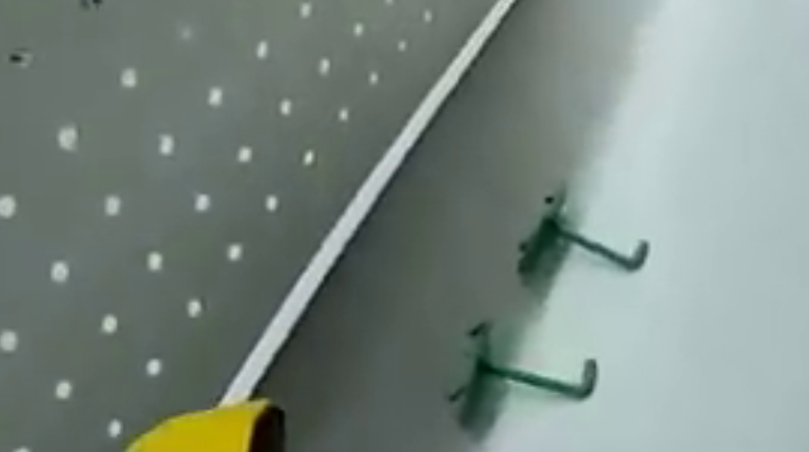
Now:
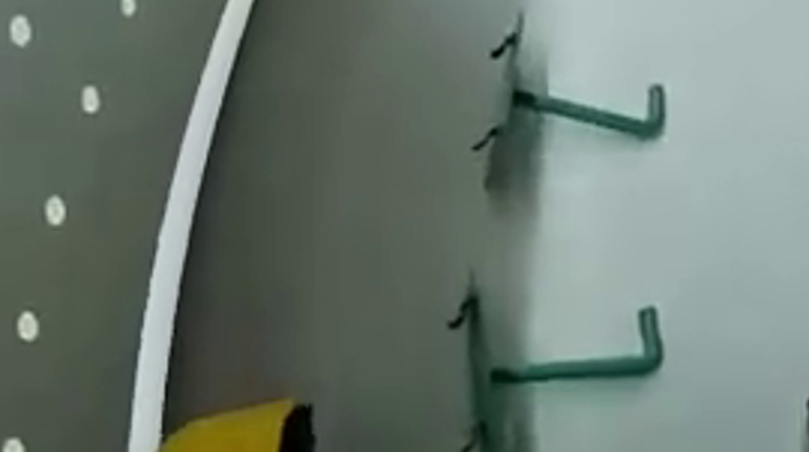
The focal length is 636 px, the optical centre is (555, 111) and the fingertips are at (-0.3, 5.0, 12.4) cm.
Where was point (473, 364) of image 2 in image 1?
[477, 354]
